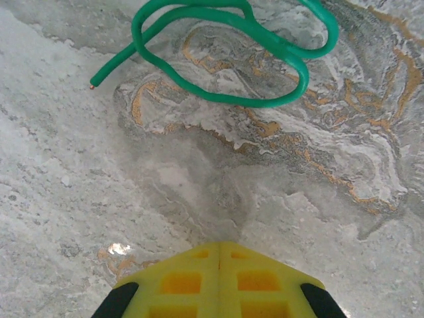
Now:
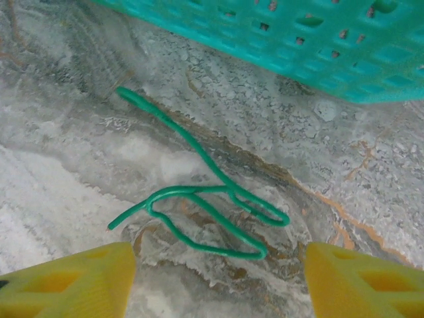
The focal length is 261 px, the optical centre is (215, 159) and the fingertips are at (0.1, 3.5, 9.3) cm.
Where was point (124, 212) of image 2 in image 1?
[108, 62]
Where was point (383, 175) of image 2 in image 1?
out of view
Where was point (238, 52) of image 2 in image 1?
out of view
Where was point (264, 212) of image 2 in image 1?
[297, 42]
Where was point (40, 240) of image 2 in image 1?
[14, 120]
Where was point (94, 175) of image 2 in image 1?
[61, 24]
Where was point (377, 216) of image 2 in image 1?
out of view
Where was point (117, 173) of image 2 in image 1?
[91, 17]
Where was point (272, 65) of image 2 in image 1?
out of view
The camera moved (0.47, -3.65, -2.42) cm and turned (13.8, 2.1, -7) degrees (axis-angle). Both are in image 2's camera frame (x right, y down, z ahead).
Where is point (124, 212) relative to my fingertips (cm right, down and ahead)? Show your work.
In image 1: (108, 62)
Lens distortion: small
Without the rotation = (108, 62) rotated by (-13.8, -2.1, 7) degrees = (112, 116)
Disparity in y = 116 - 212 = -96 px
Pixels from centre = 116 - 159 = -43 px
Depth = (focal length * move down - pixels from centre * move ahead) / disparity = (261 * (-3.65) - (-43) * (-2.42)) / (-96) = (-952.65 - 104.06) / (-96) = -1056.71 / (-96) = 11.0 cm
Right of the camera = (x - centre x) * depth / focal length = (124 - 215) * 11.0 / 261 = -3.8 cm
Down from the camera = (y - centre y) * depth / focal length = (212 - 159) * 11.0 / 261 = 2.2 cm
Offset = (right, down, depth) - fingertips = (-3.8, 2.2, 11.0) - (0.1, 3.5, 9.3) = (-3.9, -1.3, 1.7) cm
Is that point where the fingertips would close? no
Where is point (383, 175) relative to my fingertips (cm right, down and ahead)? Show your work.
In image 1: out of view, so can't triangulate
Depth by eye: about 11.8 cm
Right of the camera = (x - centre x) * depth / focal length = (383 - 215) * 11.8 / 261 = 7.6 cm
Down from the camera = (y - centre y) * depth / focal length = (175 - 159) * 11.8 / 261 = 0.7 cm
Offset = (right, down, depth) - fingertips = (7.6, 0.7, 11.8) - (0.1, 3.5, 9.3) = (7.5, -2.8, 2.5) cm
Is that point where the fingertips would close? no
